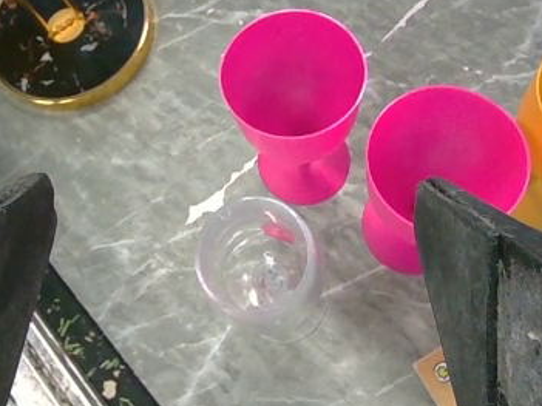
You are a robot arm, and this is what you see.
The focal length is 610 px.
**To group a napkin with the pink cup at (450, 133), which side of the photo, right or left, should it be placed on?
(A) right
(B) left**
(A) right

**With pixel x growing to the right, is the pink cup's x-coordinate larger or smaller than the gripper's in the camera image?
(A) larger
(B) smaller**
(A) larger

